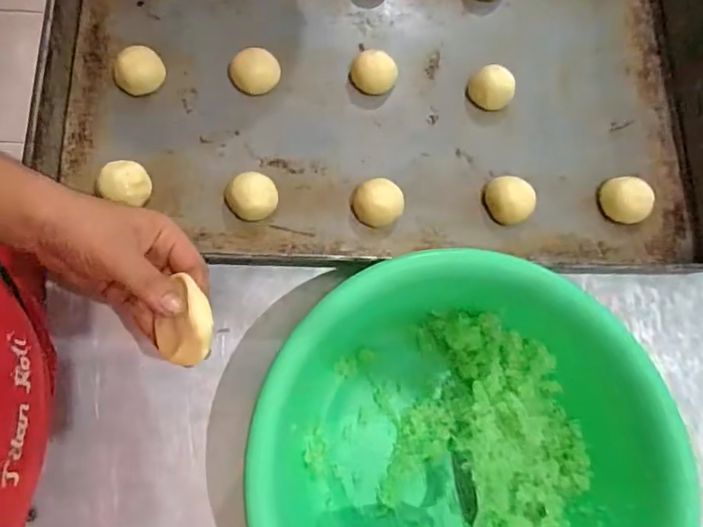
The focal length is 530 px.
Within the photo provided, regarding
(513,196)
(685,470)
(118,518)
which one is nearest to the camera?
(685,470)

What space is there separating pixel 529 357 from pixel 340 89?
31.6cm

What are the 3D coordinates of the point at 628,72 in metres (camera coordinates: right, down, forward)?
(0.301, -0.211, 0.600)

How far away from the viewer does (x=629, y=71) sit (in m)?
0.600

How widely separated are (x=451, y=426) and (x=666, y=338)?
9.20 inches

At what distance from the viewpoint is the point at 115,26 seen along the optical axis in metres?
0.522

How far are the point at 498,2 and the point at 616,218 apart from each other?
26.4 centimetres

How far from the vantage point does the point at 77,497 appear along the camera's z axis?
46.3 cm

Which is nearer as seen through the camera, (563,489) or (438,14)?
(563,489)

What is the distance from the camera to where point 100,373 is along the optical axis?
0.478 metres

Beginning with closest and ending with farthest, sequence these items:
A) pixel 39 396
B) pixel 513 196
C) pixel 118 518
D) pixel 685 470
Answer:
pixel 39 396, pixel 685 470, pixel 118 518, pixel 513 196

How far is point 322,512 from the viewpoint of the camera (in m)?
0.482

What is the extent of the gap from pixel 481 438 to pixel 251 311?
0.230 m

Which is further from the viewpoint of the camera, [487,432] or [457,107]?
[457,107]

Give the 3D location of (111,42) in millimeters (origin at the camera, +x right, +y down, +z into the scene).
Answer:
(-253, -233, 521)

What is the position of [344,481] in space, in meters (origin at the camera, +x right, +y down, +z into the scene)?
(-0.008, 0.188, 0.487)

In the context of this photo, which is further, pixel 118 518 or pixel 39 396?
pixel 118 518

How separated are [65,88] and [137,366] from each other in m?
0.286

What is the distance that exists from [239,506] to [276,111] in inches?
14.67

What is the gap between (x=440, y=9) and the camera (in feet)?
1.907

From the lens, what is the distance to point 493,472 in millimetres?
480

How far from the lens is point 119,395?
0.480 m

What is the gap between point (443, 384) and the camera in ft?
1.679
